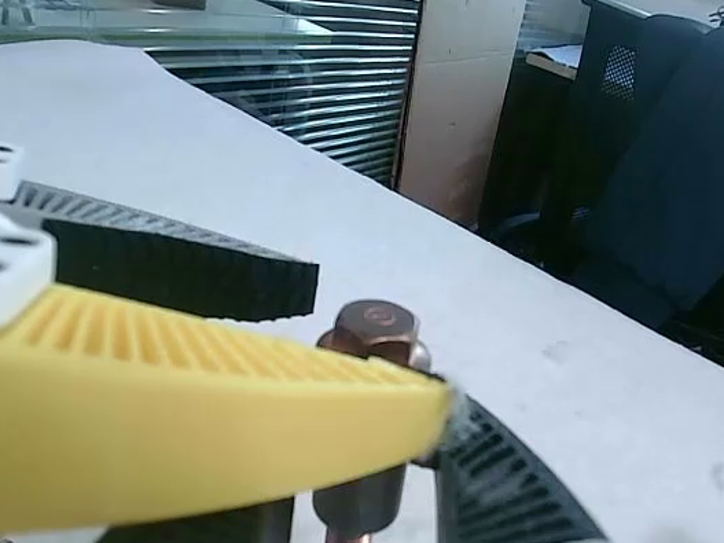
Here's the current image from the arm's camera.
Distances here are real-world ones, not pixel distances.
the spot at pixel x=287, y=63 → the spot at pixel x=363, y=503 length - 89.4cm
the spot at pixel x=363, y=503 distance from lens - 11.8cm
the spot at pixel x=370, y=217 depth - 47.7cm
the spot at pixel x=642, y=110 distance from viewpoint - 45.5cm
